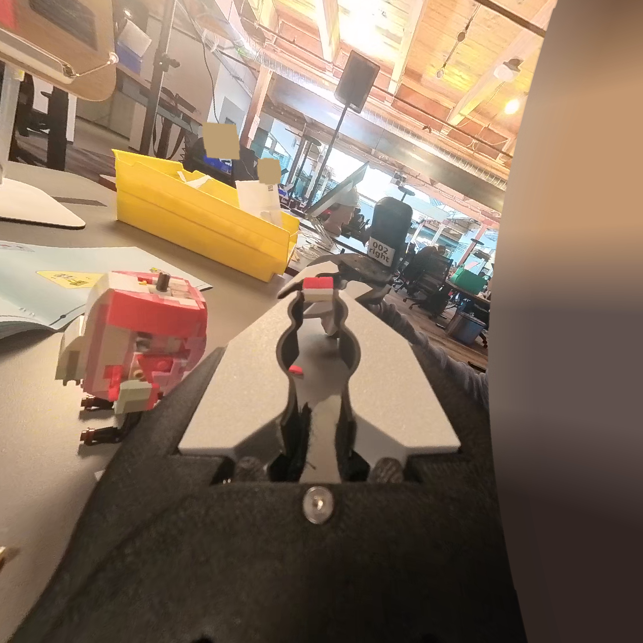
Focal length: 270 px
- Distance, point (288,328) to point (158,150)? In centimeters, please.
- 343.8 cm.
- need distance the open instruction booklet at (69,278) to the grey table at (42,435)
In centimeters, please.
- 15.8 cm.
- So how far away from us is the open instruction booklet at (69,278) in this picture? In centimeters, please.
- 23.3 cm.
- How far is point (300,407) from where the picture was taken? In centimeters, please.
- 23.5 cm.
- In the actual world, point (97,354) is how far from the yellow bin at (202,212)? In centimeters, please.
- 37.5 cm.
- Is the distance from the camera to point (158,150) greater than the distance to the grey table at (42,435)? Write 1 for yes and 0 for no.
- 1
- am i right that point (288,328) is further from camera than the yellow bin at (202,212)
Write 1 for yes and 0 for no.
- 0
